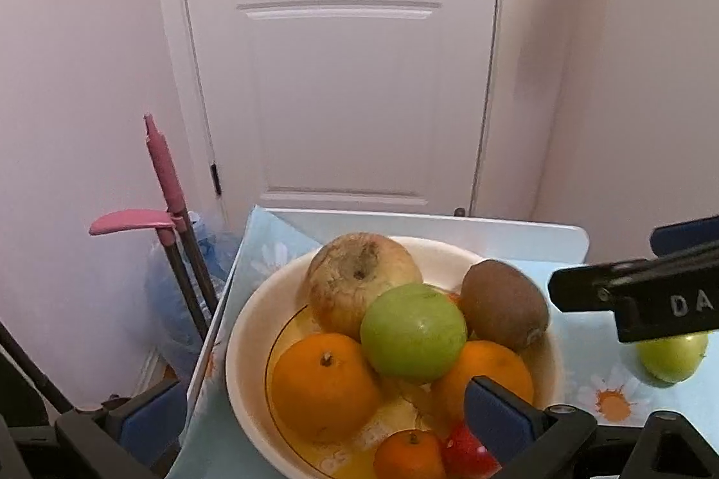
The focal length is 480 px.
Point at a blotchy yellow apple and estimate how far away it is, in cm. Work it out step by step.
Location: (362, 274)
Edges: (314, 317), (397, 242)
Size in the image = √((397 - 314)² + (317 - 242)²) = 112 px
True size ≈ 6.7 cm
Distance from the camera = focal length · true size / size in the image = 480 · 6.7 / 112 = 28.7 cm
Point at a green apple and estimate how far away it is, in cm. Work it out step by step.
Location: (412, 333)
Edges: (366, 310), (458, 356)
Size in the image = √((458 - 366)² + (356 - 310)²) = 103 px
True size ≈ 5.2 cm
Distance from the camera = focal length · true size / size in the image = 480 · 5.2 / 103 = 24.2 cm
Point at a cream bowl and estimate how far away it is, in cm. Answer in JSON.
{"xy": [245, 345], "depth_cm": 28.5}
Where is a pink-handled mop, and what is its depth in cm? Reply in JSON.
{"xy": [168, 178], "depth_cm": 46.7}
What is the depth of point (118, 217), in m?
0.501
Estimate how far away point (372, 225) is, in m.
0.359
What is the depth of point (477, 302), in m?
0.276
